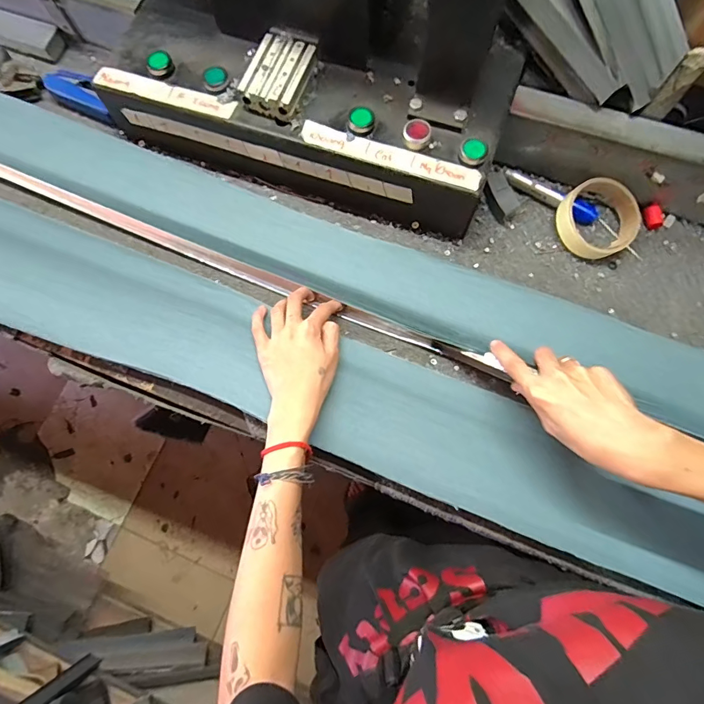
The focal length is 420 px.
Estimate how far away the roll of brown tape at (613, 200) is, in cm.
47.3
